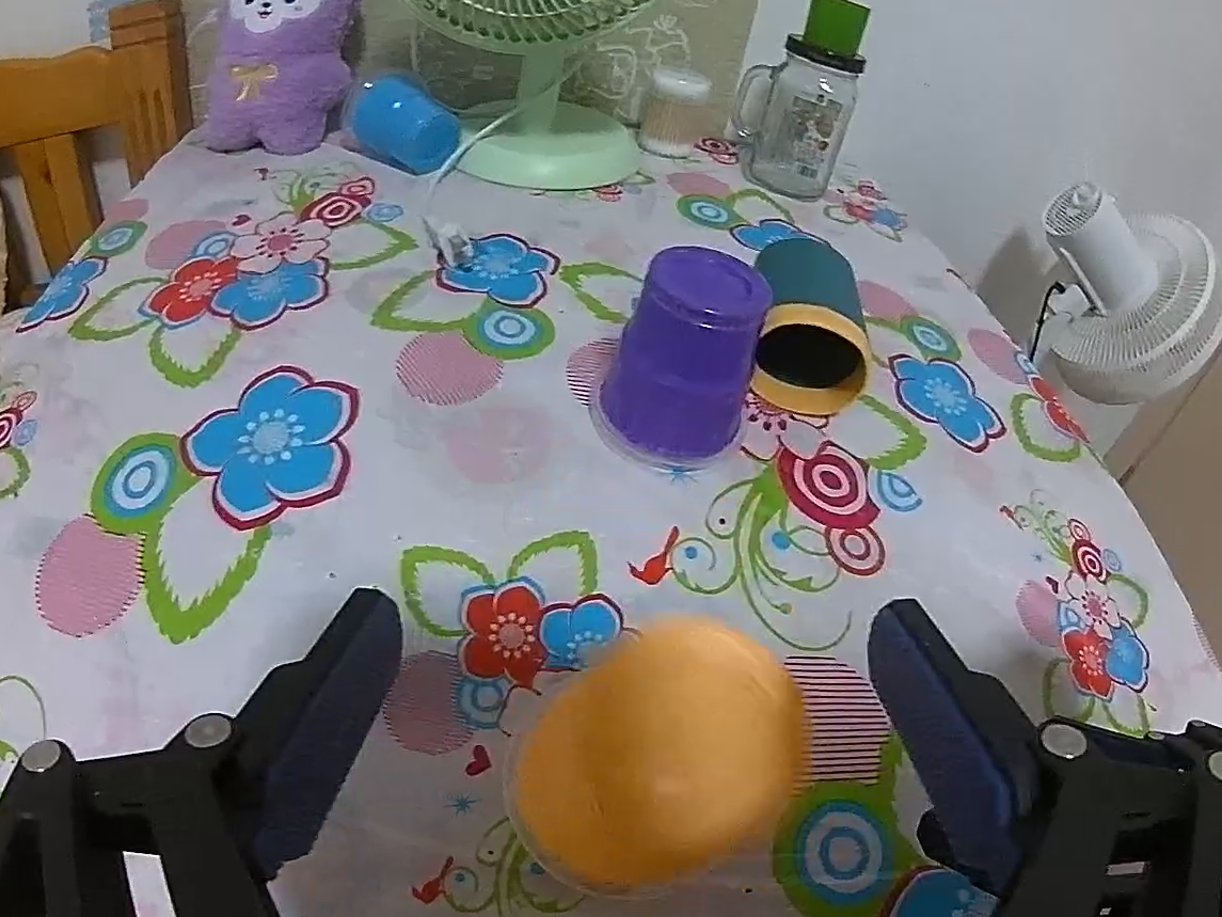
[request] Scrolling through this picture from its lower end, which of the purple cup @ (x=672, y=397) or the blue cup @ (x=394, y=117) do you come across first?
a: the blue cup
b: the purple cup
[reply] b: the purple cup
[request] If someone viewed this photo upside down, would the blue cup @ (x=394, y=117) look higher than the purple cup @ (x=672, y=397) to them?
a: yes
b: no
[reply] b: no
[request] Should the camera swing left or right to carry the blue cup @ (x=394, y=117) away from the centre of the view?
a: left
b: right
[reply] b: right
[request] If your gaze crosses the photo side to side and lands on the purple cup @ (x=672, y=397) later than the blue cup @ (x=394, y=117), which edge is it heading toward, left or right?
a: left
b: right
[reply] b: right
